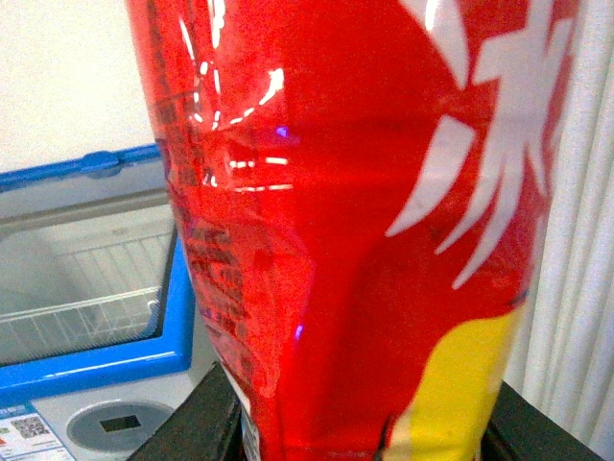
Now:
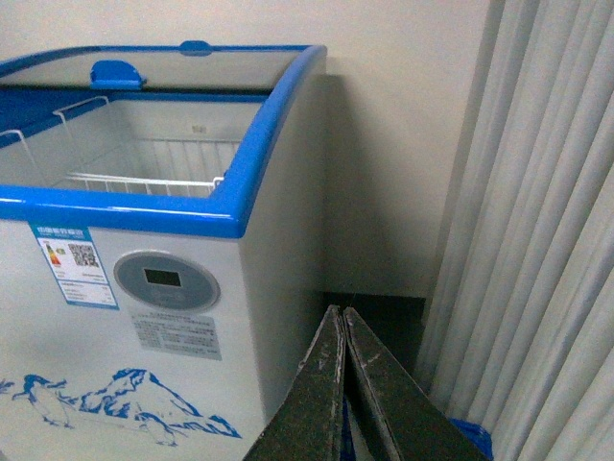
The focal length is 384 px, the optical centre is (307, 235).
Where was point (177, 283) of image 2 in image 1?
[137, 424]
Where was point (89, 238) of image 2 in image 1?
[33, 410]
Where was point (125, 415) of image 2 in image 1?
out of view
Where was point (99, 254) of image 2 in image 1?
[47, 421]
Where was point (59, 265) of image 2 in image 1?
[4, 444]
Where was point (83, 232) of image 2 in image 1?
[26, 406]
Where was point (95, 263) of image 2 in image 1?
[45, 431]
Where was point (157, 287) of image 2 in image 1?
[117, 434]
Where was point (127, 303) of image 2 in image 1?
[88, 457]
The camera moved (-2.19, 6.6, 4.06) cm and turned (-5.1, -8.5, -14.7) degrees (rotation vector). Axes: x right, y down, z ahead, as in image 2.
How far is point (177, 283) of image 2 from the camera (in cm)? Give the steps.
Same point in image 1: (137, 424)
Lens distortion: small
Corrected for the turn = (137, 424) rotated by (5.1, 8.5, 14.7) degrees = (172, 337)
Disparity in y = 337 - 283 = 54 px
Pixels from centre = 337 - 235 = 102 px
Depth = (focal length · move down - pixels from centre · move ahead) / disparity = (384 · 6.6 - 102 · 4.06) / 54 = (2534.4 - 414.12) / 54 = 2120.28 / 54 = 39.3 cm
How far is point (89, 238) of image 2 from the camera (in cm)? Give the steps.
Same point in image 1: (33, 410)
Lens distortion: small
Corrected for the turn = (33, 410) rotated by (5.1, 8.5, 14.7) degrees = (90, 298)
Disparity in y = 298 - 238 = 60 px
Pixels from centre = 298 - 235 = 63 px
Depth = (focal length · move down - pixels from centre · move ahead) / disparity = (384 · 6.6 - 63 · 4.06) / 60 = (2534.4 - 255.78) / 60 = 2278.62 / 60 = 38.0 cm
